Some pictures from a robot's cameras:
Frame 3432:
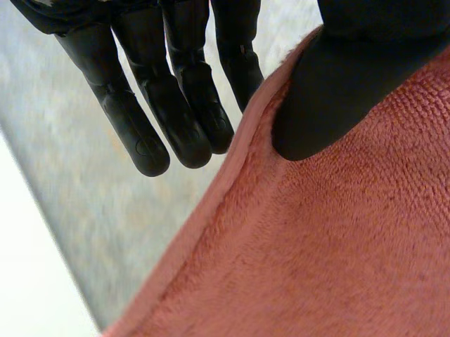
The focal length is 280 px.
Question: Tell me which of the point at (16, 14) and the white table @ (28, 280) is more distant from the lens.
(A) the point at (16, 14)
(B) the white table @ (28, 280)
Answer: A

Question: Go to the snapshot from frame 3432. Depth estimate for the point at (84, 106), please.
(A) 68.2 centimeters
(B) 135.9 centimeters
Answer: A

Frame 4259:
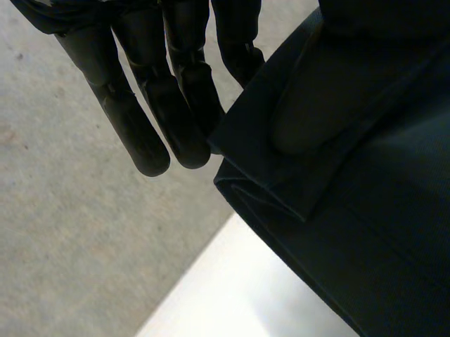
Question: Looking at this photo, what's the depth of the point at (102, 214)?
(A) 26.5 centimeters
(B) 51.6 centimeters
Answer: B

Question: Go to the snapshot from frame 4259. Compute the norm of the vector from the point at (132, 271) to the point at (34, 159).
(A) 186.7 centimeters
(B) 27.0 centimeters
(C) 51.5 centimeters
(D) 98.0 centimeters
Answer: B

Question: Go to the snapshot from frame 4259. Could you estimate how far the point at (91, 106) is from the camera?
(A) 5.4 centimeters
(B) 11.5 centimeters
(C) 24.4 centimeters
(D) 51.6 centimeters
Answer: D

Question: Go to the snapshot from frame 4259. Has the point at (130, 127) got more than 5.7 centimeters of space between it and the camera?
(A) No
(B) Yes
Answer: B

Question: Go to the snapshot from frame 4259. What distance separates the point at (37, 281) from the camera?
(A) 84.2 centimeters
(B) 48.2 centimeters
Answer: B

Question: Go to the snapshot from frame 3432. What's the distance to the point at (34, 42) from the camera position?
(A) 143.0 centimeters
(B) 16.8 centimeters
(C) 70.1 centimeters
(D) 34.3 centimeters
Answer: C

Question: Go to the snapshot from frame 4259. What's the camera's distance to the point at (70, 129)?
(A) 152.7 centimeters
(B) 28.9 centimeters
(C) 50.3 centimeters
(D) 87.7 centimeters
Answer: C

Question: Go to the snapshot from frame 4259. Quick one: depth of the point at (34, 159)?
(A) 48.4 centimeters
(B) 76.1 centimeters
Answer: A

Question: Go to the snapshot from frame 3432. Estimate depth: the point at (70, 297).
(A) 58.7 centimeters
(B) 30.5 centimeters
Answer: A

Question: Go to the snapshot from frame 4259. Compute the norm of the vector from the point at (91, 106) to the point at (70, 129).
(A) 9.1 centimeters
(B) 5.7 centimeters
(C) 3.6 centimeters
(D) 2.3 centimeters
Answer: B

